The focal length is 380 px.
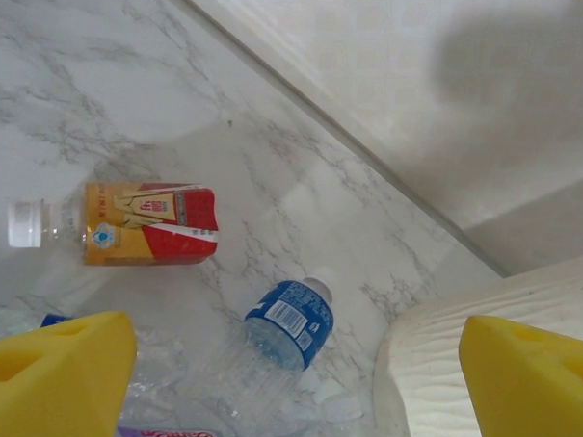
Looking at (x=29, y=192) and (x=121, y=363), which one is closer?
(x=121, y=363)

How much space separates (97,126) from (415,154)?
0.388 m

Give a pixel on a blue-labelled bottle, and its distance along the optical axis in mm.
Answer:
[290, 319], 288 mm

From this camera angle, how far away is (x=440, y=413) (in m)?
0.308

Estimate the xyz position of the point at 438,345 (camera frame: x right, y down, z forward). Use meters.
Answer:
(0.133, 0.114, 0.337)

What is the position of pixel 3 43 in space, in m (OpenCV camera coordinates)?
(-0.232, -0.141, 0.302)

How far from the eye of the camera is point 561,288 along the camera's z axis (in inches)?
10.82

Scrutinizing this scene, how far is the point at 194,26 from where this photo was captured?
0.423 m

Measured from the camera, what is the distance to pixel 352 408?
1.185 ft

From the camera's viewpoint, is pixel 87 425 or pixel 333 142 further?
pixel 333 142

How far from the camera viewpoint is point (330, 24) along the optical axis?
41.5 cm

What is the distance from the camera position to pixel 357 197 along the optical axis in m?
0.471

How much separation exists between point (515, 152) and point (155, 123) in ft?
1.369

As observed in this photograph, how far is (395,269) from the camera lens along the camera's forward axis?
46.4 centimetres

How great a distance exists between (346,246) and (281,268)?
0.094m

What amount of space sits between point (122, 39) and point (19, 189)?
182 millimetres

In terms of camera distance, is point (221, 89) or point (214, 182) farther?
point (221, 89)

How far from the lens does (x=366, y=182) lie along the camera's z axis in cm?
49.1
